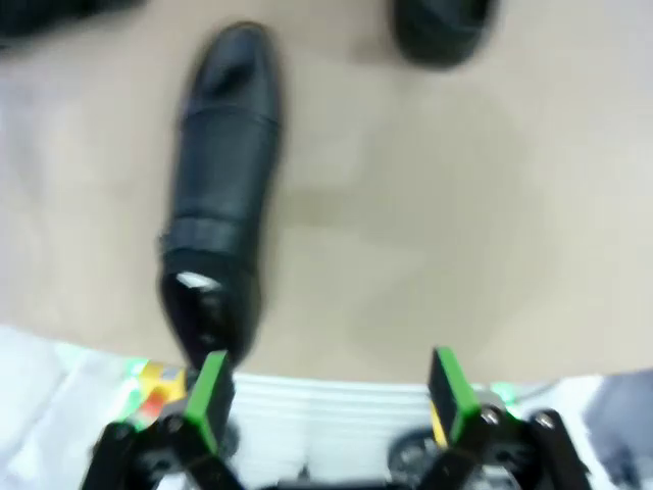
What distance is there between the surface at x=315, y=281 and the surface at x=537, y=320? 23.4cm
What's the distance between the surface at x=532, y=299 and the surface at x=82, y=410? 67.0cm
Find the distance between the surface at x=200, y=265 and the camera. 22.8cm
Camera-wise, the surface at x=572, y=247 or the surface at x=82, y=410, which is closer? the surface at x=572, y=247
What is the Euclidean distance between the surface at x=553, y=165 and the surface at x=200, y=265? 29.1cm
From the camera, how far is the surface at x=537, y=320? 34.0cm
